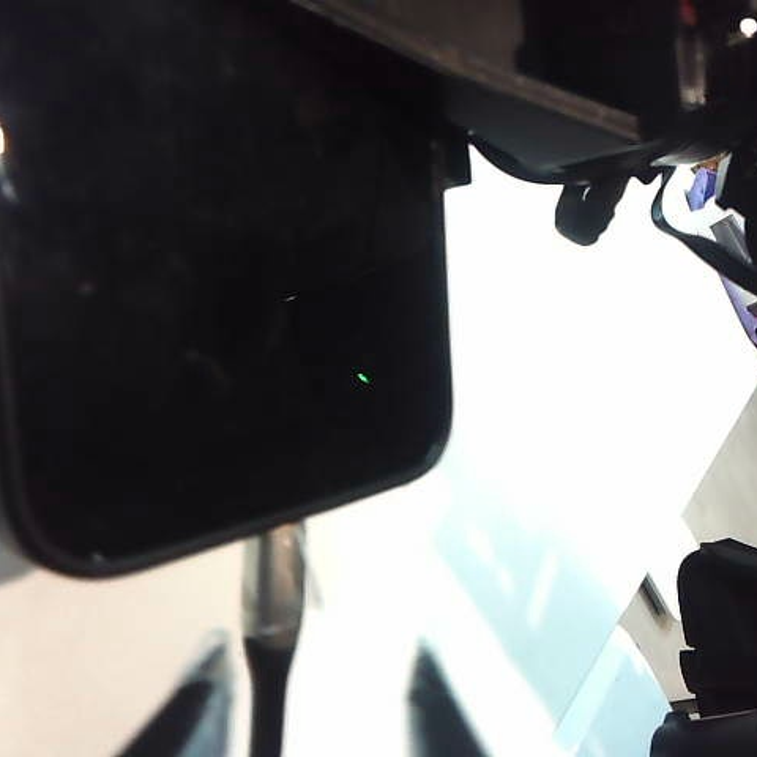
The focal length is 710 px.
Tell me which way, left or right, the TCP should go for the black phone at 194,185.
left
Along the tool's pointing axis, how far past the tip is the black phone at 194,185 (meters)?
0.032
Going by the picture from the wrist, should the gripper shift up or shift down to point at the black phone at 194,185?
up
